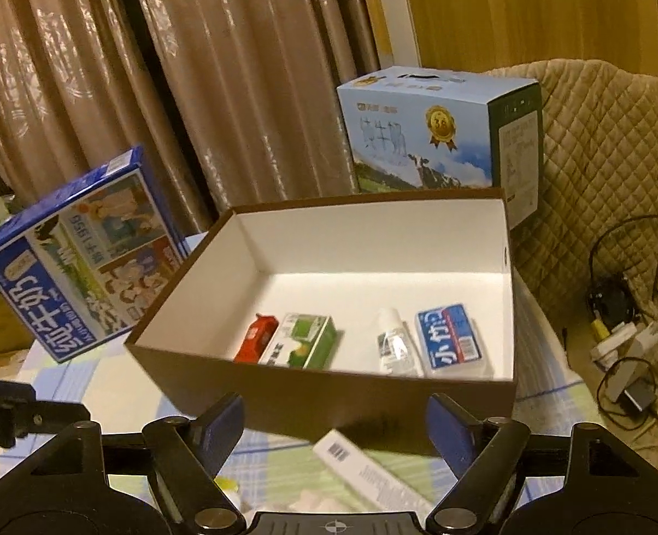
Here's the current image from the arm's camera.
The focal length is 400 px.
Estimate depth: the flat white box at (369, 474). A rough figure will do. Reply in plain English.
The camera depth at the flat white box at (369, 474) is 283 mm.
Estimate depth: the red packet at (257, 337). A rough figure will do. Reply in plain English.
The camera depth at the red packet at (257, 337) is 451 mm.
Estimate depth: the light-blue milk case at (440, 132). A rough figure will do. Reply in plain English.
The camera depth at the light-blue milk case at (440, 132) is 471 mm.
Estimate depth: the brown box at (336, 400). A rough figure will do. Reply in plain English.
The camera depth at the brown box at (336, 400) is 293 mm.
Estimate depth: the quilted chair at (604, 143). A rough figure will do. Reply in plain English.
The camera depth at the quilted chair at (604, 143) is 584 mm.
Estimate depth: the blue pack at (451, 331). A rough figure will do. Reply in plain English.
The camera depth at the blue pack at (451, 331) is 382 mm.
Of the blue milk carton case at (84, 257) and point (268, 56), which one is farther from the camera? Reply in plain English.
Checking point (268, 56) against the blue milk carton case at (84, 257), the farther from the camera turns out to be point (268, 56).
